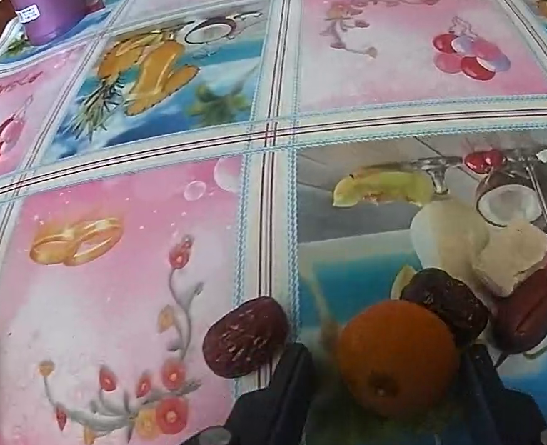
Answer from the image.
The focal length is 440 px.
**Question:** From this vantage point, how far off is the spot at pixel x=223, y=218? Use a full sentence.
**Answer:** The camera's distance to the spot at pixel x=223, y=218 comes out to 167 mm.

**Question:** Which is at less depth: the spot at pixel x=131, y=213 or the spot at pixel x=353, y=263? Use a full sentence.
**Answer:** Between the spot at pixel x=131, y=213 and the spot at pixel x=353, y=263, the lens is nearest to the spot at pixel x=353, y=263.

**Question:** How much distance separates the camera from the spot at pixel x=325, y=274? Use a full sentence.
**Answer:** The distance between the lens and the spot at pixel x=325, y=274 is 144 mm.

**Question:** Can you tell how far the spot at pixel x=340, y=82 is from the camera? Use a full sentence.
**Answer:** In this image, the depth of the spot at pixel x=340, y=82 is roughly 201 mm.

